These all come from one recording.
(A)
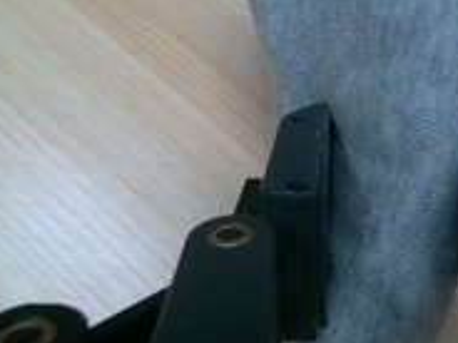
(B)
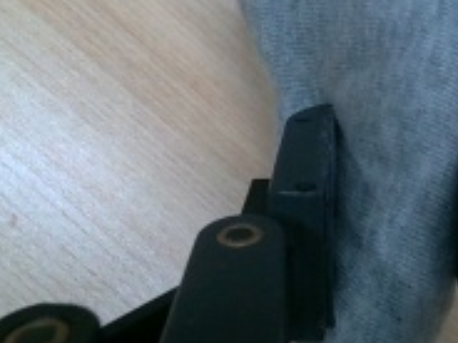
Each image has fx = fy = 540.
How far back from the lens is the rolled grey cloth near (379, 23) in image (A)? Approximately 75 mm.
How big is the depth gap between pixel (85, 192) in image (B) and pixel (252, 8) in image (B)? Approximately 42 mm.
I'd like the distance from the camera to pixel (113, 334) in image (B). Approximately 69 mm.
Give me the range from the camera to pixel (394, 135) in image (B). Approximately 77 mm.
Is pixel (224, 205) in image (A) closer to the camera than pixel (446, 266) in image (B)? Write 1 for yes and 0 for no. 0
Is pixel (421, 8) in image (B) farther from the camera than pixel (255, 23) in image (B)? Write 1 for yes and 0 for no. 0
